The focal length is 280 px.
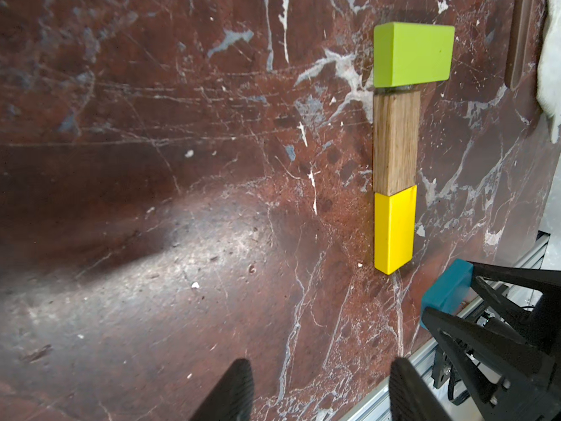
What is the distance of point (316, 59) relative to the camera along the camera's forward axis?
0.143 metres

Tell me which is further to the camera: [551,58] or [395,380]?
[551,58]

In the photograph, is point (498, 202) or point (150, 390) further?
point (498, 202)

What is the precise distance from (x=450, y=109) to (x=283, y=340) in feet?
0.693

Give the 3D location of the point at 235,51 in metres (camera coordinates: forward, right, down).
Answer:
(0.123, -0.018, -0.063)

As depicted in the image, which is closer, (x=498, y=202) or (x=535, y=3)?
(x=535, y=3)

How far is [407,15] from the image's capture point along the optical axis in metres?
0.166

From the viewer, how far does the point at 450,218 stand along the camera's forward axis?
0.863 feet

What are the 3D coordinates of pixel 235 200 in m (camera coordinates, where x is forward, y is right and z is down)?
(0.142, -0.020, -0.005)

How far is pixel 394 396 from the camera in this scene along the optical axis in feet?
0.282

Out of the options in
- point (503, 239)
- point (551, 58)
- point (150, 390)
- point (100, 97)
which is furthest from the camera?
point (503, 239)

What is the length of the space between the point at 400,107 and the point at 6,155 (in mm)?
173

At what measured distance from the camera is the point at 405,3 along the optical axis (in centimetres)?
16.3

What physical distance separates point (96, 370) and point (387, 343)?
0.230m

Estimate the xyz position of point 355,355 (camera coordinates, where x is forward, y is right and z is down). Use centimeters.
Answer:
(23.6, 6.6, 11.7)

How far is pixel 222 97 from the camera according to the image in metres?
0.126

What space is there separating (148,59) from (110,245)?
0.067 metres

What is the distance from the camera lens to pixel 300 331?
191mm

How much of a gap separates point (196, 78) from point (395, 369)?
0.405 feet

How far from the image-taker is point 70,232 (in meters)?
0.114

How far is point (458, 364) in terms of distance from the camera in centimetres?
18.5

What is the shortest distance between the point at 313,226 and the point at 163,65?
10.5cm

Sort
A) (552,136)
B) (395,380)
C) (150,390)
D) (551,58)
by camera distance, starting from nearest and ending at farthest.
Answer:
(395,380), (150,390), (551,58), (552,136)
